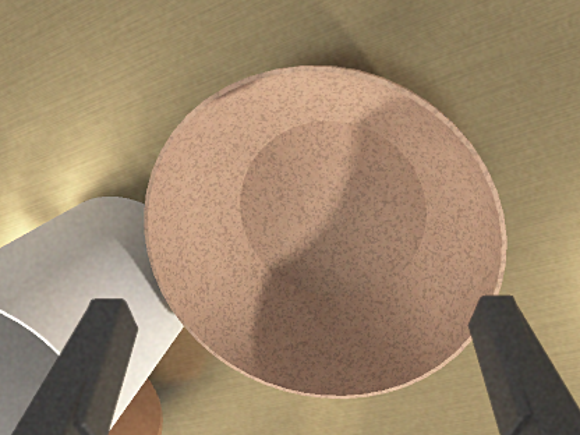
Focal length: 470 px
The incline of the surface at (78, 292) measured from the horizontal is 90°.
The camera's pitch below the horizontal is 64°.
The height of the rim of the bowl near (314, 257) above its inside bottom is 4.0 cm.
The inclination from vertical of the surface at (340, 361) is 21°.
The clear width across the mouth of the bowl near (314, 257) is 12.5 cm.
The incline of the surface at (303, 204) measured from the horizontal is 0°.
